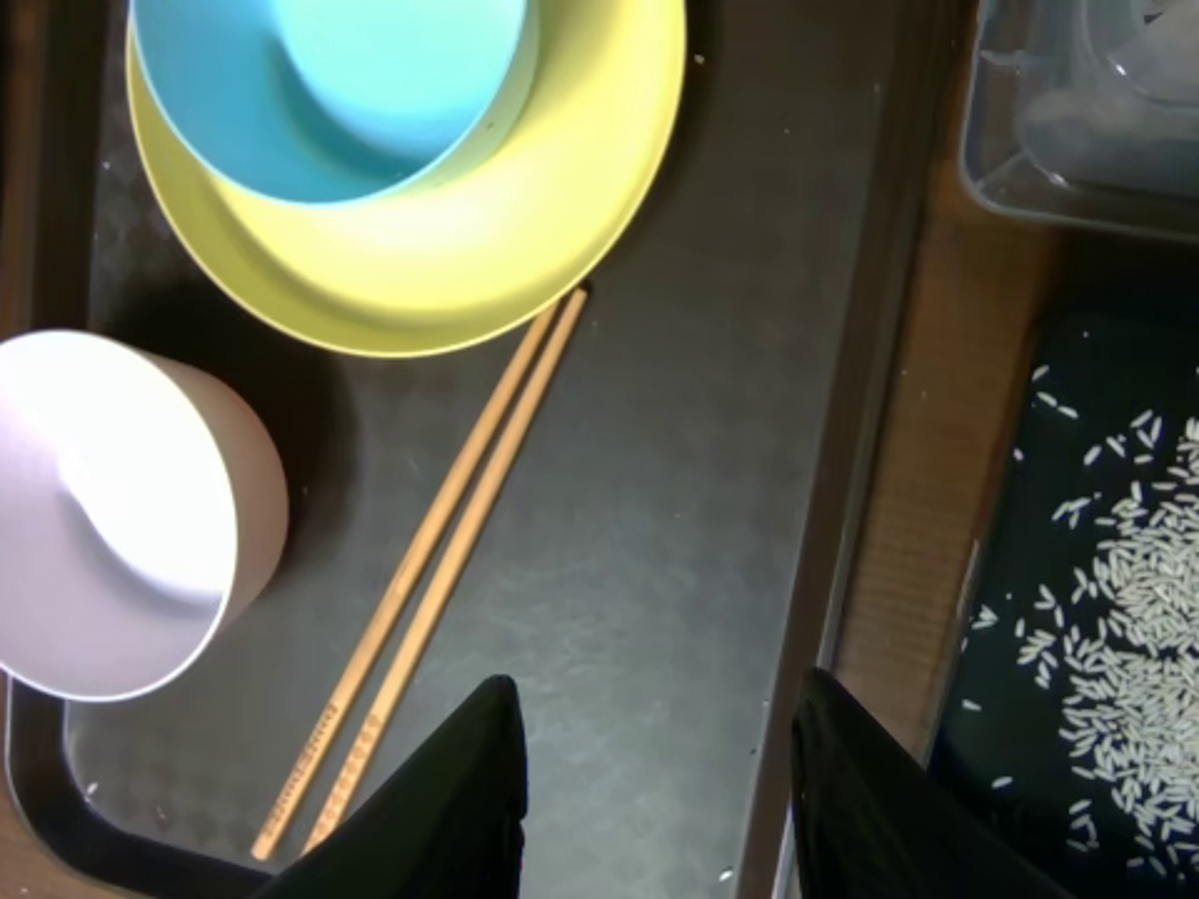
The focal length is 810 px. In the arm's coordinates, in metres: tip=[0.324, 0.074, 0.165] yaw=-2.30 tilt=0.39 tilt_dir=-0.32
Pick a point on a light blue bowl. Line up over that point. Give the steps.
Light blue bowl: at (340, 101)
Spot straight below the gripper: (731, 516)
Error right in the image ~ -0.132 m
Error up in the image ~ 0.138 m
Image right, in the arm's axes = (cos(yaw), sin(yaw)) = (cos(-2.30), sin(-2.30)) = (-0.666, -0.746)
Image up, in the arm's axes = (-sin(yaw), cos(yaw)) = (0.746, -0.666)
Move = error right * image right + error up * image up = -0.132 * (-0.666, -0.746) + 0.138 * (0.746, -0.666) = (0.191, 0.007) m
Goal = tip + move = (0.324, 0.074) + (0.191, 0.007) = (0.515, 0.081) m
Length of the move = sqrt(0.191**2 + 0.007**2) = 0.191 m
Already lined up (within 0.02 m)? 0.191 >= 0.02, so no
